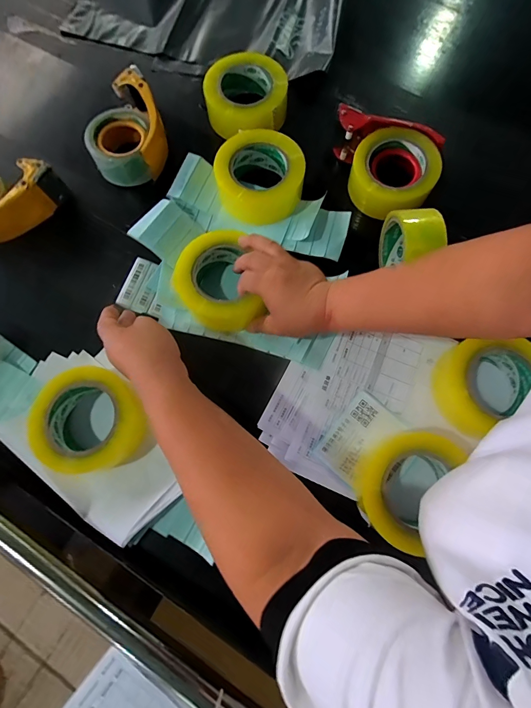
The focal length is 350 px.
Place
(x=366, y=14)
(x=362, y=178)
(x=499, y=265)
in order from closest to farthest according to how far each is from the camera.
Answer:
(x=499, y=265), (x=362, y=178), (x=366, y=14)

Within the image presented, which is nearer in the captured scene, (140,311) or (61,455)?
(61,455)

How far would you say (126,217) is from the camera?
0.545m

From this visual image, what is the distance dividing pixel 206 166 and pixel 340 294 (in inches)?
13.16

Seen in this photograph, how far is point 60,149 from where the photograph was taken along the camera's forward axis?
58.1 cm

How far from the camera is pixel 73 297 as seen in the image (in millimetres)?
522

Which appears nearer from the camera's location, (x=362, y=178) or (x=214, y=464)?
(x=214, y=464)

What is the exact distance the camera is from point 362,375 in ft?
1.534

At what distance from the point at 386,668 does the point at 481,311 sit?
11.03 inches

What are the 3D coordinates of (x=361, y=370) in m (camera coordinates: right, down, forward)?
(0.129, 0.022, 0.469)

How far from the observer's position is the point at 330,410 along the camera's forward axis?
17.94 inches

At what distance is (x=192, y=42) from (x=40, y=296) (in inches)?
22.88

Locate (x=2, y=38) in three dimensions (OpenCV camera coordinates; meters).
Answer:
(-0.491, -0.589, 0.651)

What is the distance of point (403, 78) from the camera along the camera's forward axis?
68.1cm

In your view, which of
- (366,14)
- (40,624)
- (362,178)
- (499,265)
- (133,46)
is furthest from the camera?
(366,14)

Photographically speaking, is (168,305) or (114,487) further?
(168,305)

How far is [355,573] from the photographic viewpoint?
228 millimetres

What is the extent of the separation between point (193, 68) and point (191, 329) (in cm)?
50.1

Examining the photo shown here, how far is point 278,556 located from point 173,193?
1.658 ft

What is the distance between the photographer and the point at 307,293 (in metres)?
0.412

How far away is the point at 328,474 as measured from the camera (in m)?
0.436

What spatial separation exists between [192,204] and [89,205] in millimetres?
165

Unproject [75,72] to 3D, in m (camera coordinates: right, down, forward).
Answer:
(-0.341, -0.506, 0.625)
